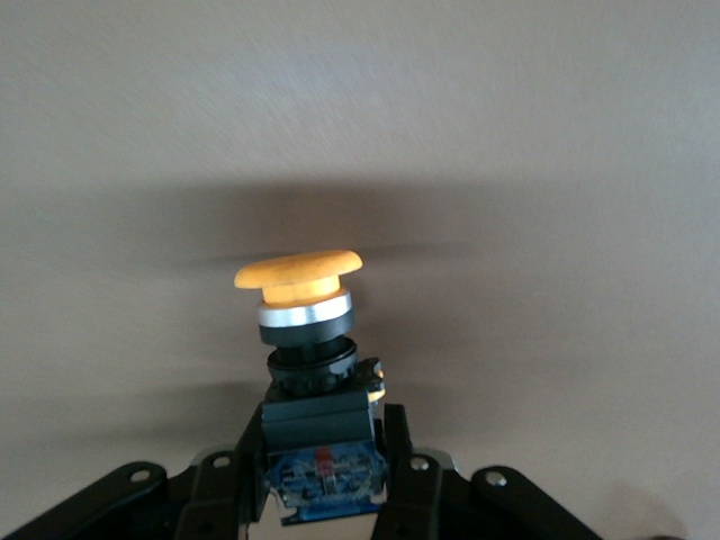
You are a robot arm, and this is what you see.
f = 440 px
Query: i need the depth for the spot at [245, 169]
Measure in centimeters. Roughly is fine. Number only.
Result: 15
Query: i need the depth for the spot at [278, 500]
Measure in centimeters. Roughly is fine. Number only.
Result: 13
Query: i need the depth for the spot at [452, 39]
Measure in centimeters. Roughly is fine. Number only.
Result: 14
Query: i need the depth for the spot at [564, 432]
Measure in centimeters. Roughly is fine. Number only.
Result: 19
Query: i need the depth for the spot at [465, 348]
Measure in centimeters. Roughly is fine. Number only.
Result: 17
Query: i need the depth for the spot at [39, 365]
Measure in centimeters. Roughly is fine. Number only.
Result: 16
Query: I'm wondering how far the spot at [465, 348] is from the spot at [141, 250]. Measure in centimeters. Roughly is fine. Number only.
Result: 13
